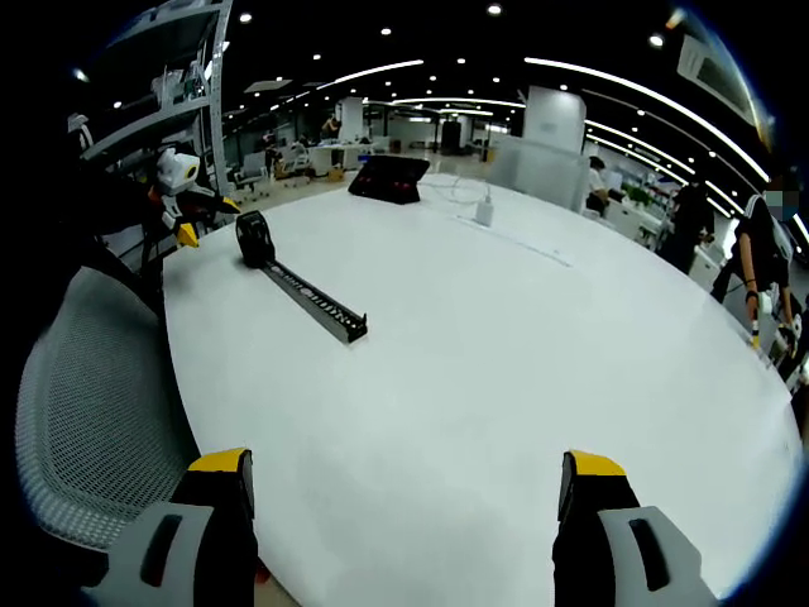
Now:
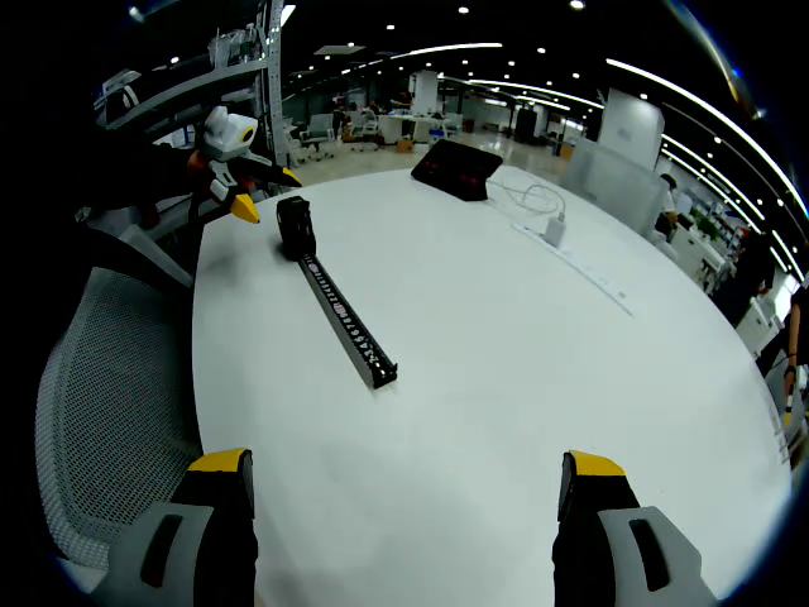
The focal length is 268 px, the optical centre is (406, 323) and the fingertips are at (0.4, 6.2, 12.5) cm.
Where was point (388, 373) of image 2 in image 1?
[359, 326]
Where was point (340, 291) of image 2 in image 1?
[303, 279]
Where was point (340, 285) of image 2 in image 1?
[302, 277]
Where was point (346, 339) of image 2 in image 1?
[317, 311]
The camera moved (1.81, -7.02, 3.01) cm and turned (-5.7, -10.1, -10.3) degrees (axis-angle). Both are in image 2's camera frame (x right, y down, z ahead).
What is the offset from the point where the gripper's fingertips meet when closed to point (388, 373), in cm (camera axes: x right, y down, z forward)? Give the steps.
Same point in image 1: (359, 326)
Lens distortion: small
With the camera's turn undone = (359, 326) rotated by (5.7, 10.1, 10.3) degrees = (409, 295)
Disparity in y = 295 - 373 = -78 px
Pixels from centre = 295 - 323 = -28 px
Depth = (focal length * move down - pixels from centre * move ahead) / disparity = (268 * (-7.02) - (-28) * 3.01) / (-78) = (-1881.36 - (-84.28)) / (-78) = -1797.08 / (-78) = 23.0 cm
Right of the camera = (x - centre x) * depth / focal length = (388 - 406) * 23.0 / 268 = -1.5 cm
Down from the camera = (y - centre y) * depth / focal length = (373 - 323) * 23.0 / 268 = 4.3 cm
Offset = (right, down, depth) - fingertips = (-1.5, 4.3, 23.0) - (0.4, 6.2, 12.5) = (-1.9, -1.9, 10.5) cm
Would the fingertips close on that exact spot? no
